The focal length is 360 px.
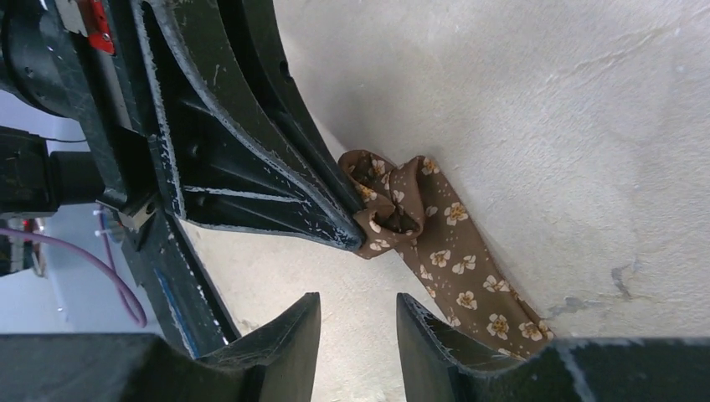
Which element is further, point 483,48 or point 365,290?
point 365,290

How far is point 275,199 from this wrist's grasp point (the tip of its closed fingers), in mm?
53

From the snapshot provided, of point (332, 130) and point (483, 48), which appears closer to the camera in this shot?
point (483, 48)

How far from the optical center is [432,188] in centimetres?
17.9

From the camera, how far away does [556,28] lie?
141mm

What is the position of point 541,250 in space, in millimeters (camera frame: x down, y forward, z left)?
(19, 154, -76)

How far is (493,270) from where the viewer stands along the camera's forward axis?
0.164m

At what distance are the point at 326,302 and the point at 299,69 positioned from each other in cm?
15.6

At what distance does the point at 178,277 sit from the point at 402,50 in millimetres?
329

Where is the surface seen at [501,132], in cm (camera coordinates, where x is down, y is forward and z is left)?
(-3.2, 15.9, -6.1)

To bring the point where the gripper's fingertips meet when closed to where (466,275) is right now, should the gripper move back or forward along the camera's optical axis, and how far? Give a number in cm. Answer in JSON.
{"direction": "forward", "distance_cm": 2.4}

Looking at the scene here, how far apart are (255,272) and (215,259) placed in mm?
64

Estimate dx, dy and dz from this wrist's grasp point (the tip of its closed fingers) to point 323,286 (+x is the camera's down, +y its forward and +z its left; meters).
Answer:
(0.018, 0.098, 0.023)

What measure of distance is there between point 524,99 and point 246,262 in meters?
0.242

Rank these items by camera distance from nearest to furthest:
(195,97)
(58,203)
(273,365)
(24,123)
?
(273,365), (195,97), (58,203), (24,123)

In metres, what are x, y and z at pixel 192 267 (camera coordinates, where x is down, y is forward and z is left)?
(0.062, 0.364, 0.170)

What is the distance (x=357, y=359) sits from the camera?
9.08 inches

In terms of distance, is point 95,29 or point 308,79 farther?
point 308,79

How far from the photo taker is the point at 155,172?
15.4 cm

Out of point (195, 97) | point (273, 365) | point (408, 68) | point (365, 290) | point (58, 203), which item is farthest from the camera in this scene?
point (58, 203)

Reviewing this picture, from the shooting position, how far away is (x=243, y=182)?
0.154 m

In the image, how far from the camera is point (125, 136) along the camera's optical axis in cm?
13.2

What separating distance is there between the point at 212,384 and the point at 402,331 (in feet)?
0.294

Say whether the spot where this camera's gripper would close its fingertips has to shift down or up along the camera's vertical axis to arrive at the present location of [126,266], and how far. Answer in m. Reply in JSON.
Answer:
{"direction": "down", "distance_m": 0.045}

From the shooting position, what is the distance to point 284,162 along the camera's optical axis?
0.456ft

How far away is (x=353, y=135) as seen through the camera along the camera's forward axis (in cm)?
21.3

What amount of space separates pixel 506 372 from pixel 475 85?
0.149 meters
